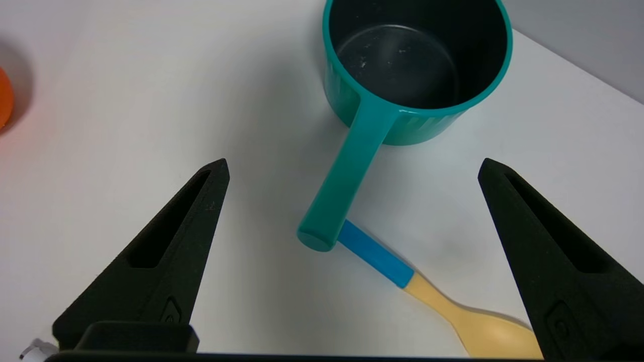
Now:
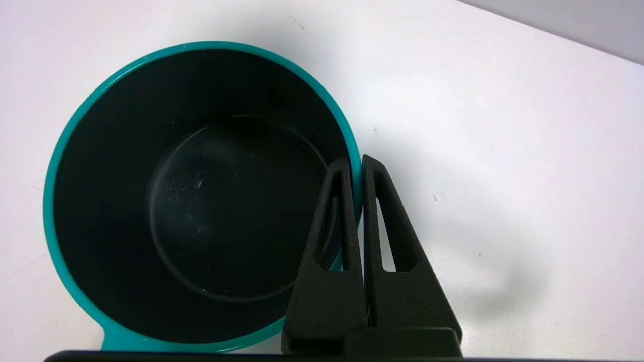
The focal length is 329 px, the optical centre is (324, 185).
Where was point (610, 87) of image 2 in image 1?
out of view
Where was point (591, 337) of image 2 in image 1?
hidden
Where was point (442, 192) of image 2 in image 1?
hidden
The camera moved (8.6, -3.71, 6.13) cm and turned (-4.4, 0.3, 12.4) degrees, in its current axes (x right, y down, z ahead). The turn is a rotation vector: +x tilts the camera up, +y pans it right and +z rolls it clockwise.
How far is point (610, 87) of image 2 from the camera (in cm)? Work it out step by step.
In image 1: out of view, so can't triangulate
Depth by eye: about 21.0 cm
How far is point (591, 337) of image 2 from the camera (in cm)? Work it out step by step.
In image 1: hidden, so can't triangulate
Depth by eye: about 17.7 cm
